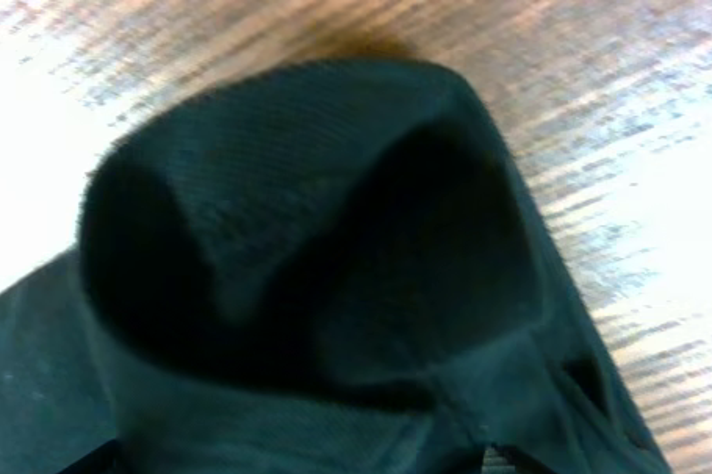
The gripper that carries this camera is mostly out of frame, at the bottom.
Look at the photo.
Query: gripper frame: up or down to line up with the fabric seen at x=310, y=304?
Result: up
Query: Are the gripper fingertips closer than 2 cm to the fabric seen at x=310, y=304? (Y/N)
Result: N
